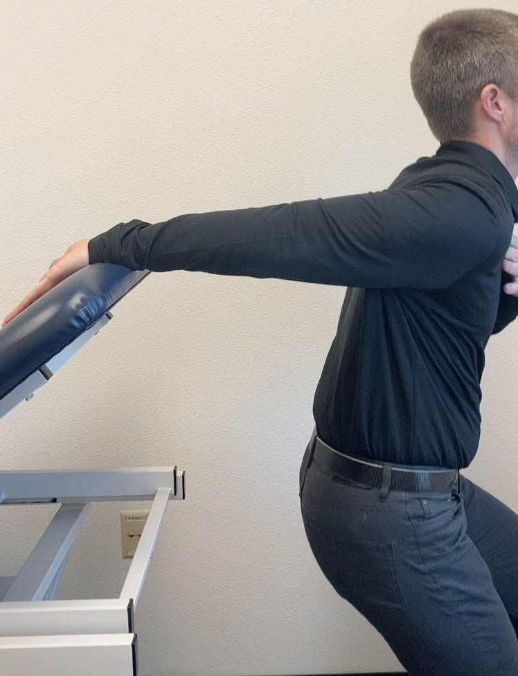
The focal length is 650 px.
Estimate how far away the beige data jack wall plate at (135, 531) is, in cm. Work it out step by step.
Opposite edges: (130, 510), (130, 559)
True size ~ 12.1 cm
Size in the image = 559 - 510 = 49 px
Depth = focal length * true size / size in the image = 650 * 12.1 / 49 = 160.5 cm
